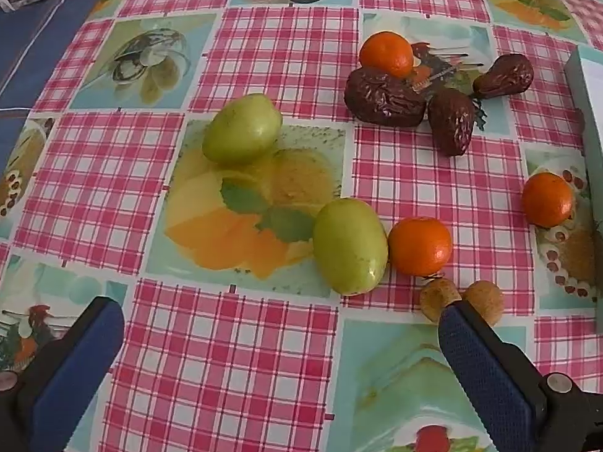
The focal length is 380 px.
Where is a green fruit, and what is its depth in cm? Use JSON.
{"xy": [349, 234], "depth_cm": 18.5}
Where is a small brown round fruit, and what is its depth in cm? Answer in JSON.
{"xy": [482, 295], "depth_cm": 17.7}
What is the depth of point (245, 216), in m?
0.232
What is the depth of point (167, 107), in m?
0.278
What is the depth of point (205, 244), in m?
0.226
